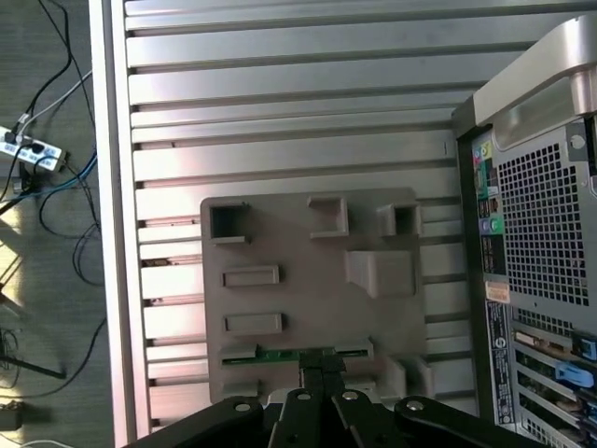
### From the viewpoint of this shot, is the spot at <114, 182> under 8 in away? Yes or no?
no

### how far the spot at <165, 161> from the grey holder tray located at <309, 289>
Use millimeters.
195 mm

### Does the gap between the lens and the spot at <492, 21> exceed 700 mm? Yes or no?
no

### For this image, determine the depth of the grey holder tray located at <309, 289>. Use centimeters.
36.5 cm

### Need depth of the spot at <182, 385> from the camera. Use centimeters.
36.7 cm

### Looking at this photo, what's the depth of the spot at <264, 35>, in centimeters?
38.2 cm

